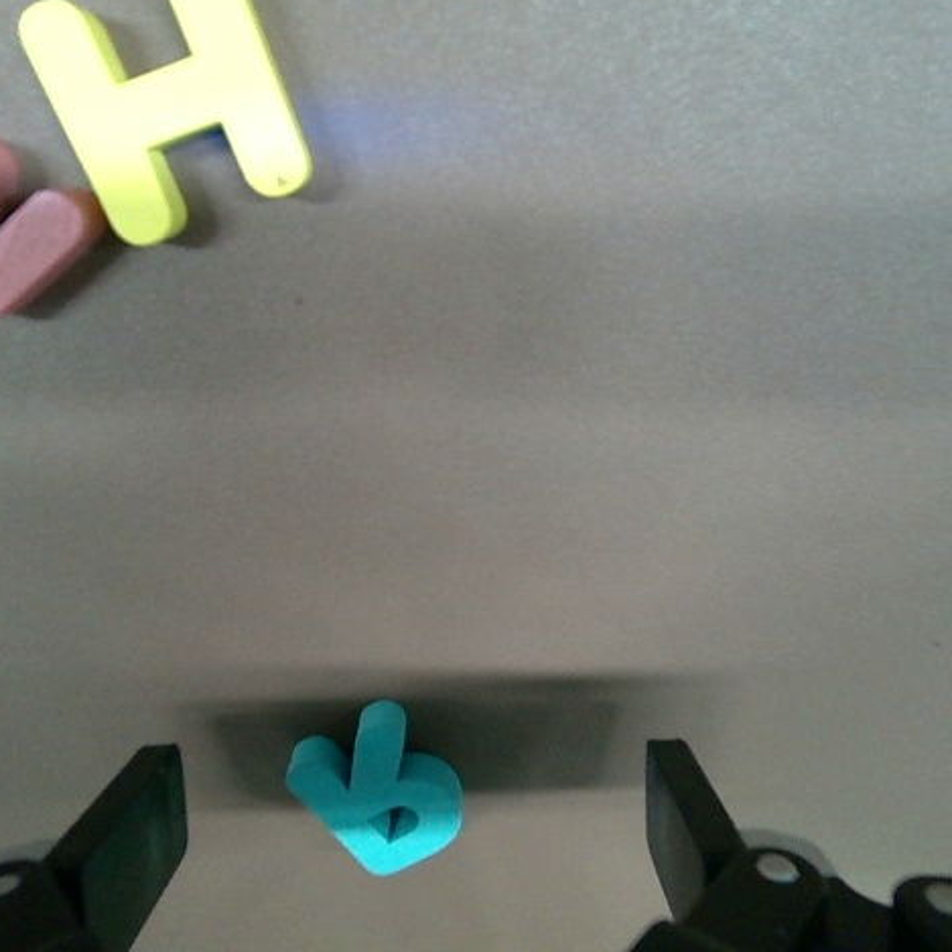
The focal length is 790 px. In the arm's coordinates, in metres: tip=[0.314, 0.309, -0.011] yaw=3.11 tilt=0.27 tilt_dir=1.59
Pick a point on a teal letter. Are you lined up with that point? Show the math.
Teal letter: at (376, 792)
Where the gripper would land: (417, 754)
Error right in the image ≈ -0.008 m
Error up in the image ≈ 0.003 m
Image right, in the arm's axes = (cos(yaw), sin(yaw)) = (cos(3.11), sin(3.11)) = (-1.000, 0.032)
Image up, in the arm's axes = (-sin(yaw), cos(yaw)) = (-0.032, -1.000)
Move = error right · image right + error up · image up = -0.008 · (-1.000, 0.032) + 0.003 · (-0.032, -1.000) = (0.008, -0.003) m
Goal = tip + move = (0.314, 0.309) + (0.008, -0.003) = (0.322, 0.306) m
Distance to move = √(0.008² + (-0.003)²) = 0.009 m
Lined up (within 0.02 m)? 0.009 < 0.02, so yes
